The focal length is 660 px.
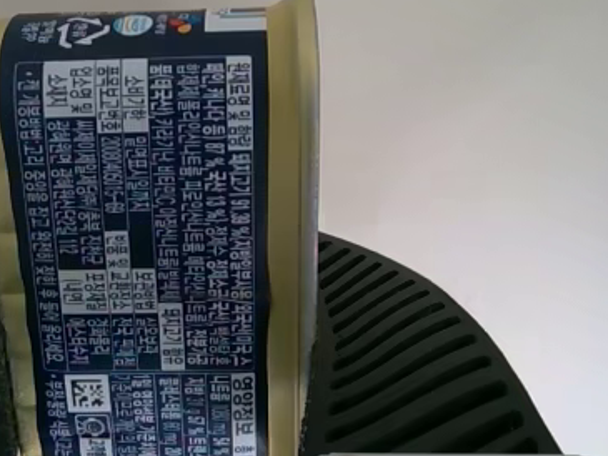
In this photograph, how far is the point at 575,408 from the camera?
24.1cm

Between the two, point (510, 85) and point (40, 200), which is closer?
point (40, 200)

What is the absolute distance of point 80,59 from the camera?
0.274 ft

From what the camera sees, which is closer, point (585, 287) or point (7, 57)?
point (7, 57)

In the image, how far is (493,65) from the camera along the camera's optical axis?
0.201 m

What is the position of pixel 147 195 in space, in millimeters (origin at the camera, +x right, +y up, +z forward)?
(-21, 4, 88)

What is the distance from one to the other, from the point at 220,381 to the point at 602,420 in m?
0.196

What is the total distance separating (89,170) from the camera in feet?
0.283

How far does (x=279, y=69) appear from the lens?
0.086 m

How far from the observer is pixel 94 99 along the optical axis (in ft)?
0.276

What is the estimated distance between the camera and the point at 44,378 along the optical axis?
92 millimetres

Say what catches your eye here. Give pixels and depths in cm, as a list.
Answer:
- can (144, 270): 9.0 cm

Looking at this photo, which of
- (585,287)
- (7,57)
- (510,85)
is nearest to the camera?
(7,57)

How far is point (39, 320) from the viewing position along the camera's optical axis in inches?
3.56

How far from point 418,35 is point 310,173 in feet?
0.389

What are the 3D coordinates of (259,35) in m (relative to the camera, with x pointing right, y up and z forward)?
(-0.006, 0.025, 0.086)

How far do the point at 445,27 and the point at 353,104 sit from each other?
1.32 inches

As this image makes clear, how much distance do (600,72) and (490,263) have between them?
0.065 metres
